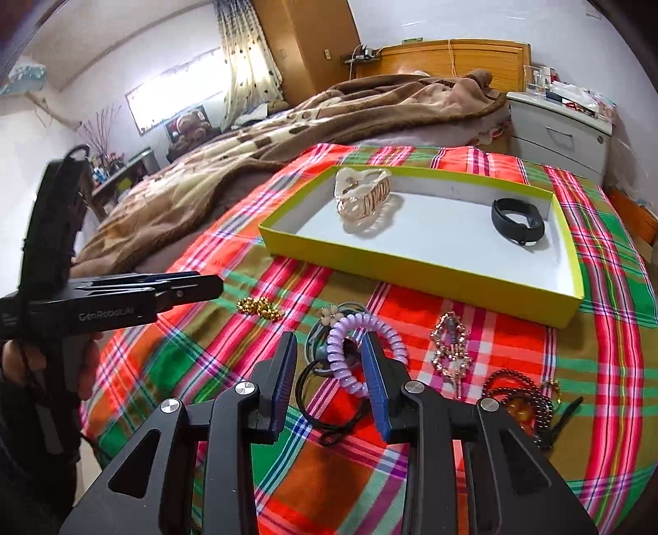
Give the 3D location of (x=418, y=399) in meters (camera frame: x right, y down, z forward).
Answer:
(0.029, 0.039, 0.071)

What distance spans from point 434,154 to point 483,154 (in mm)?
87

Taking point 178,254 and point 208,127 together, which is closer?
point 178,254

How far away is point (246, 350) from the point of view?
0.182 metres

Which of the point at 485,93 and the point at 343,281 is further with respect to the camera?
the point at 485,93

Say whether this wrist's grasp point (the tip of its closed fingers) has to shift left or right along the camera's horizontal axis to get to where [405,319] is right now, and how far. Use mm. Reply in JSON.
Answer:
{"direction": "right", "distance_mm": 53}

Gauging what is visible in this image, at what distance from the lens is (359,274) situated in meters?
0.202

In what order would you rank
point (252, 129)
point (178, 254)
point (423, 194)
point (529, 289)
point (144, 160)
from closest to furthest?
point (529, 289)
point (423, 194)
point (178, 254)
point (252, 129)
point (144, 160)

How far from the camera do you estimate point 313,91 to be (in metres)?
1.623

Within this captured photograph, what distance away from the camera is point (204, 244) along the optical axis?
31.5 cm

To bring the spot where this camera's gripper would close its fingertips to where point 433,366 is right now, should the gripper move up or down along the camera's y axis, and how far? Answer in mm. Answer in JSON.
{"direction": "down", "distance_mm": 19}

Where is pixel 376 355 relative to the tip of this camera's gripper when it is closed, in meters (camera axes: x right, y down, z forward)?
(0.019, -0.004, -0.031)

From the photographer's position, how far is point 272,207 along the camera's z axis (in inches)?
13.42

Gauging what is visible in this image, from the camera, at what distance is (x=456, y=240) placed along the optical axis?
0.204 metres

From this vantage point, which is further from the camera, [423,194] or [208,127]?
[208,127]

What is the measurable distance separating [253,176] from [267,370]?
1.735 feet

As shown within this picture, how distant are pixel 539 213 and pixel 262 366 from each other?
26.5cm

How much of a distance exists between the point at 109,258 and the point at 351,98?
1284 mm

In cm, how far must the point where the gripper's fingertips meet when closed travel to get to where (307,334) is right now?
5.4

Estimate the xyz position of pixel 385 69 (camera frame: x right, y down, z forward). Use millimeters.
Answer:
(423, -1496, 1344)

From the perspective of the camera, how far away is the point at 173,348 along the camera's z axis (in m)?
0.196

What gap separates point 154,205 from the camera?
671 mm

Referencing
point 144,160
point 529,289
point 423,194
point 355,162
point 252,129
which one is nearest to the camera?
point 529,289

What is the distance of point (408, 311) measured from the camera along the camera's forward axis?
0.172 meters

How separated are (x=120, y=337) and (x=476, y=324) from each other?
36.3cm

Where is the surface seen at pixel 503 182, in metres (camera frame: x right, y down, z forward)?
(0.186, -0.099, 0.206)

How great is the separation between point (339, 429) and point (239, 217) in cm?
31.1
